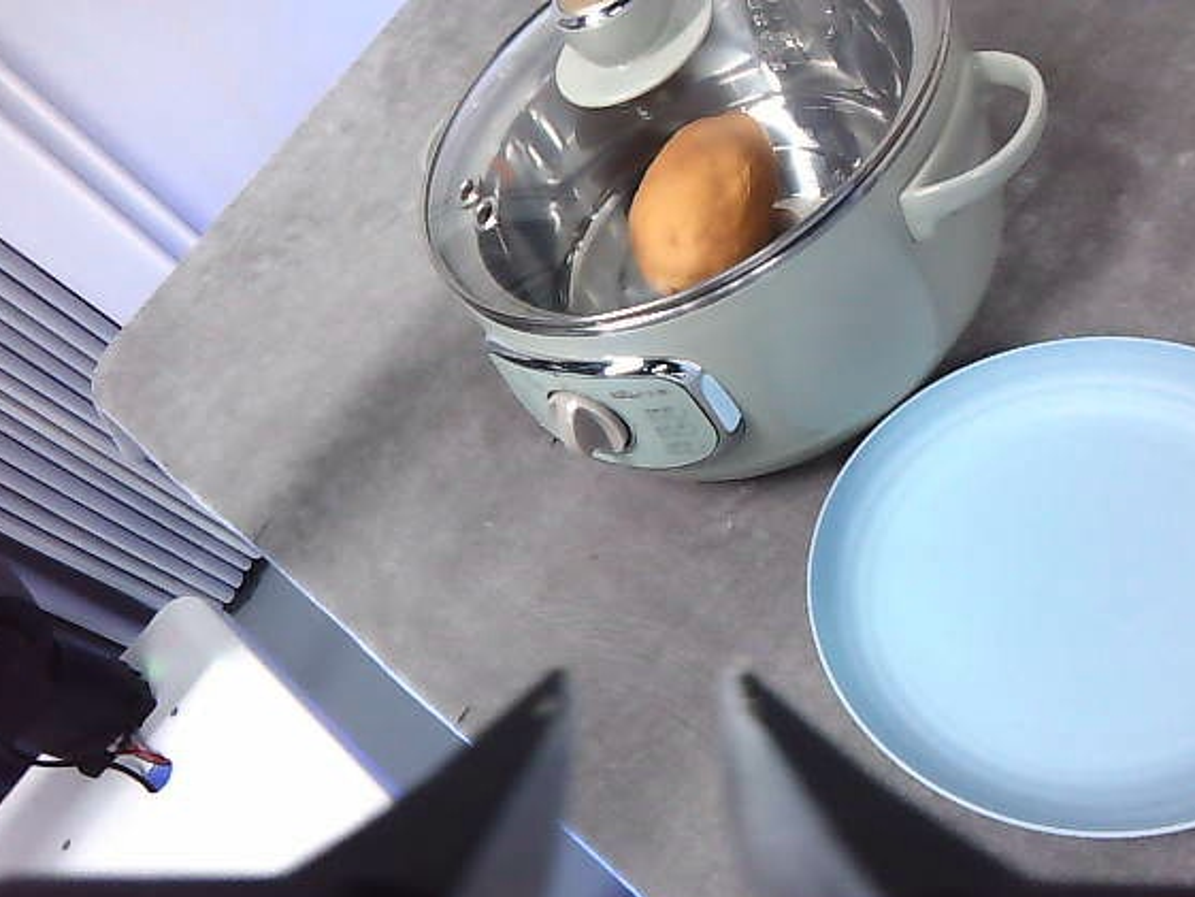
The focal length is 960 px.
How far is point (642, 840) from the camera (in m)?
0.406
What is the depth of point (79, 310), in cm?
136.2
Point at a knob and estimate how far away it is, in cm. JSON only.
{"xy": [586, 427], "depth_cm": 40.3}
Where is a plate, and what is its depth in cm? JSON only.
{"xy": [1061, 565], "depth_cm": 37.6}
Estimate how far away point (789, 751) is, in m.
0.105
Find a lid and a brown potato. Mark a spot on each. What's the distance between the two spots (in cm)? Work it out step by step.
Lid: at (535, 171), depth ~ 49.3 cm
Brown potato: at (701, 218), depth ~ 42.4 cm
Difference across the image ~ 9.3 cm
Depth difference = 49.3 - 42.4 = 6.9 cm
Straight-line distance = sqrt(difference across the image**2 + depth difference**2) = sqrt(9.3**2 + 6.9**2) = 11.6 cm
